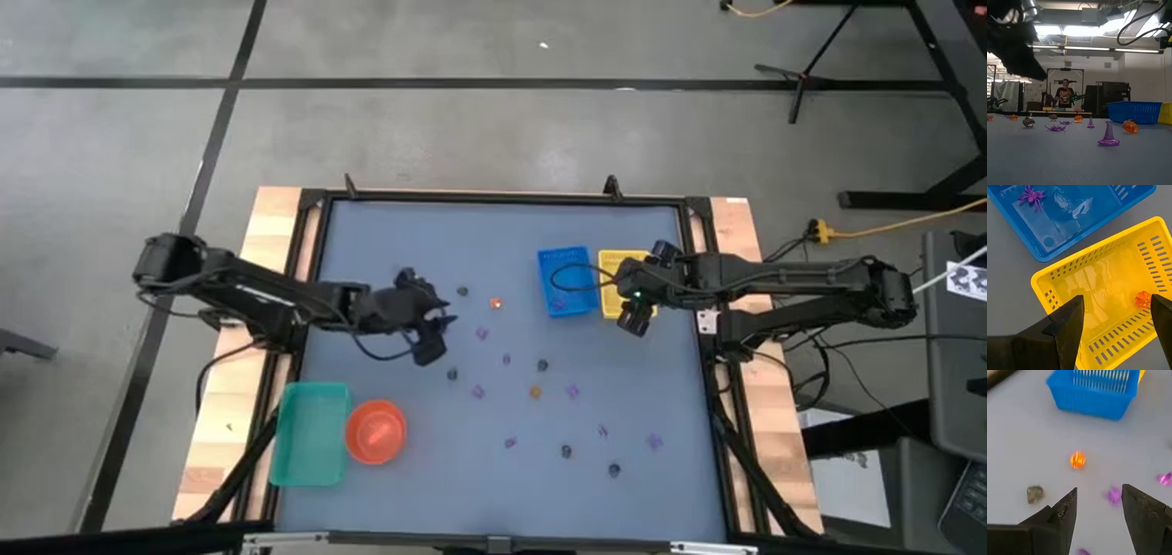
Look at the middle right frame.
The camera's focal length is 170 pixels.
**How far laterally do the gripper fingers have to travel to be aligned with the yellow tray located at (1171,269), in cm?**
7.5 to the right

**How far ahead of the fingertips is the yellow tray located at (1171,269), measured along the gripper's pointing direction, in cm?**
9.7

